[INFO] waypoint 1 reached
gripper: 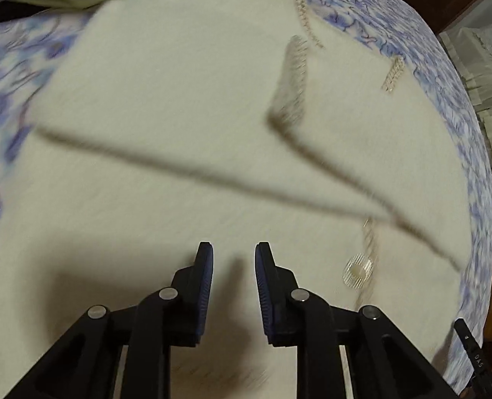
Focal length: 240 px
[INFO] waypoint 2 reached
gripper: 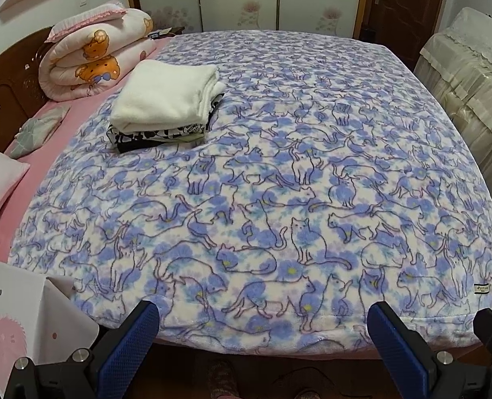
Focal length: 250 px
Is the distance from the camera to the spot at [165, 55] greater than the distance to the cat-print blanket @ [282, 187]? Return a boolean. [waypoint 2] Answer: True
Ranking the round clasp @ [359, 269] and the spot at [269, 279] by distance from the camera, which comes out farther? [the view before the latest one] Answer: round clasp @ [359, 269]
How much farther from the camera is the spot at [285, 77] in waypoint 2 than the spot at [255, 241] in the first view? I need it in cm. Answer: 73.8
